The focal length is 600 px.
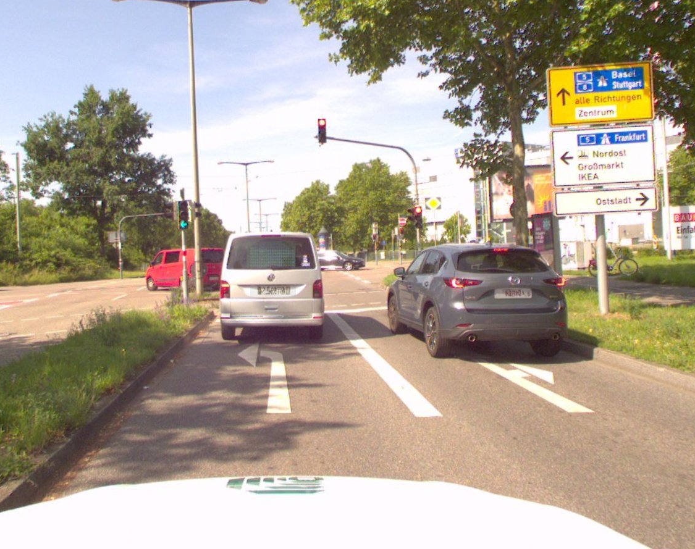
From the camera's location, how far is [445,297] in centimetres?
863

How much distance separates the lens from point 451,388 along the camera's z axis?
6.95 m

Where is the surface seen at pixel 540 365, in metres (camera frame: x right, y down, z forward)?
(2.48, 1.18, 8.43)

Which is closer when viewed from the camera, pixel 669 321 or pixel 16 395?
pixel 16 395

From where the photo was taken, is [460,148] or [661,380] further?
[460,148]

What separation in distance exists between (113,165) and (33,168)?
39.8ft

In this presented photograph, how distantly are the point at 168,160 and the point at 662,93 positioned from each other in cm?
6139

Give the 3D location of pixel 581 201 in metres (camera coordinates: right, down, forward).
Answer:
(4.48, -1.43, 12.47)

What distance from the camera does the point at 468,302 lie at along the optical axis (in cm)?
848

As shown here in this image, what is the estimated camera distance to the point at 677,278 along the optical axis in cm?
2030

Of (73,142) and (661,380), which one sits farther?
(73,142)

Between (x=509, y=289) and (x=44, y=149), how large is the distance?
216 feet

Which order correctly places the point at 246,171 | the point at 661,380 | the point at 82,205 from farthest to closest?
the point at 82,205 → the point at 246,171 → the point at 661,380

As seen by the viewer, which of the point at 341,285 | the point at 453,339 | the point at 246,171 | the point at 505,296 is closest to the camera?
the point at 505,296

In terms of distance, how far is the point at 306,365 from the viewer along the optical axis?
8.21 metres

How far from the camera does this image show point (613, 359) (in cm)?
857

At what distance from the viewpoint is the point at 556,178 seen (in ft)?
40.9

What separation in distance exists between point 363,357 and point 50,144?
215 feet

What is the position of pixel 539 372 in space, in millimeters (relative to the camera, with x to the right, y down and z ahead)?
(2314, 1184, 7906)

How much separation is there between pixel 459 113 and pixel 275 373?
1111 cm

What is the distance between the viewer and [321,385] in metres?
6.99

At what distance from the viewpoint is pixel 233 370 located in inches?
307

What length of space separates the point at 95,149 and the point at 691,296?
60087 mm
